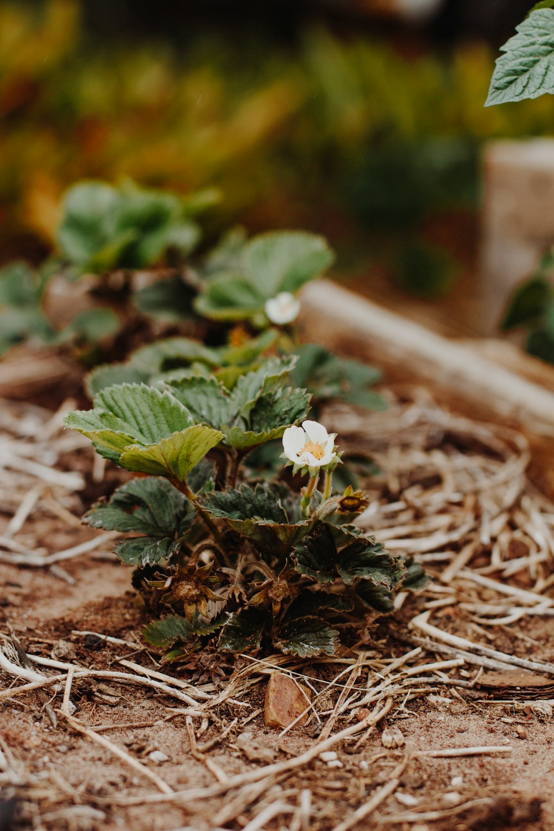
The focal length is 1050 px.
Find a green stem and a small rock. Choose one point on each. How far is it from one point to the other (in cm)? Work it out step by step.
Green stem: pixel (201, 513), depth ≈ 50.2 cm
Small rock: pixel (285, 701), depth ≈ 48.4 cm
Offset across the image ≈ 9.4 cm
Depth offset = 50.2 − 48.4 = 1.8 cm
Total distance = √(offset across the image² + depth offset²) = √(9.4² + 1.8²) = 9.6 cm
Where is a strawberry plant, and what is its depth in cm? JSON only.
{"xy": [236, 517], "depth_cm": 49.4}
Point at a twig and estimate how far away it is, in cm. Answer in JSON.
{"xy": [119, 753], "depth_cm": 45.2}
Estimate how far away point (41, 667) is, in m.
0.50
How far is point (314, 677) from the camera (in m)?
0.51
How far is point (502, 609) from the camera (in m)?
0.57
